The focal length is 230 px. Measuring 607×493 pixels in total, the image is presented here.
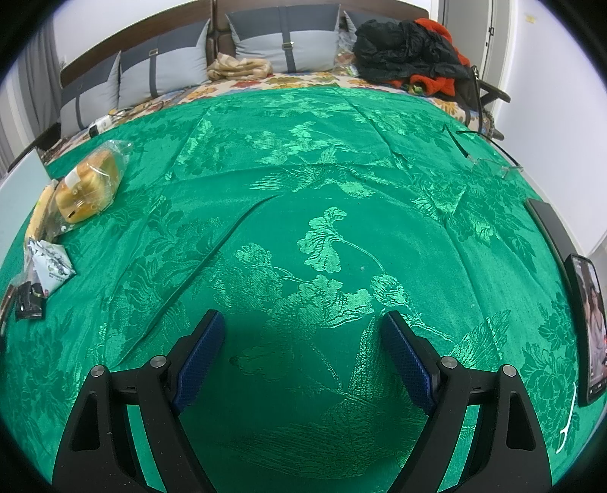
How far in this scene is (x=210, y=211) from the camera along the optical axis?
0.169 m

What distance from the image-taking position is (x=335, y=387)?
97mm

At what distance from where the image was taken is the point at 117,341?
10.4cm

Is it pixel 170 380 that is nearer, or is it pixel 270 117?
pixel 170 380

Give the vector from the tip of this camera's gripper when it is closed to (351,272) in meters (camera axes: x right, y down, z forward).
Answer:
(0.029, -0.025, 0.006)

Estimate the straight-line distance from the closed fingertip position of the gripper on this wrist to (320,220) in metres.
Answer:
0.067

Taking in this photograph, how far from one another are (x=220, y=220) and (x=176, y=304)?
6.8 cm

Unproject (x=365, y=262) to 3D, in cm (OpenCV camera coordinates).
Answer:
(4.0, 0.6, 13.9)

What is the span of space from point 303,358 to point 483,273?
13.6 cm

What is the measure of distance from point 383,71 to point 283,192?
98.4 centimetres

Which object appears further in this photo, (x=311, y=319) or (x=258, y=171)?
(x=258, y=171)

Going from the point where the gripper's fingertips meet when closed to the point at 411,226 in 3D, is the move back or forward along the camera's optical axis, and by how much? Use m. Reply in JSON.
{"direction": "forward", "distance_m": 0.027}

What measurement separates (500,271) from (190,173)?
0.943 ft

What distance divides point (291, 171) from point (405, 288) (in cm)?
13.6

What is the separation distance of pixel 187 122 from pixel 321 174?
0.268 m

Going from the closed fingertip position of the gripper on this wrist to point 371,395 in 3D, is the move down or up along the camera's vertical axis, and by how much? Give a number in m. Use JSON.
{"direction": "down", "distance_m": 0.032}

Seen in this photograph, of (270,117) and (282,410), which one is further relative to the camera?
(270,117)

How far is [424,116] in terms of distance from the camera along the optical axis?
324 mm

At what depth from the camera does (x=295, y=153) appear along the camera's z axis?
0.219 metres

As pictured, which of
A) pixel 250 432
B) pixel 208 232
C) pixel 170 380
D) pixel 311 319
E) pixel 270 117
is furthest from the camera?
pixel 270 117

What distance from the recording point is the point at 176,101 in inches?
27.43

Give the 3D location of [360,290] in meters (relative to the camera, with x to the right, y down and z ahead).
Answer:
(0.034, 0.022, 0.128)

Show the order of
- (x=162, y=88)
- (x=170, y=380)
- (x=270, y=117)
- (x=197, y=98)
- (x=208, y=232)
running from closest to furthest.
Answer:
(x=170, y=380) → (x=208, y=232) → (x=270, y=117) → (x=197, y=98) → (x=162, y=88)

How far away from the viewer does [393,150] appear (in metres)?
0.228

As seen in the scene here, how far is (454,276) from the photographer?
130 mm

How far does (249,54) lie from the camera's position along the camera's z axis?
794 mm

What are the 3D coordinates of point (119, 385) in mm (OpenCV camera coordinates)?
(-65, 48, 55)
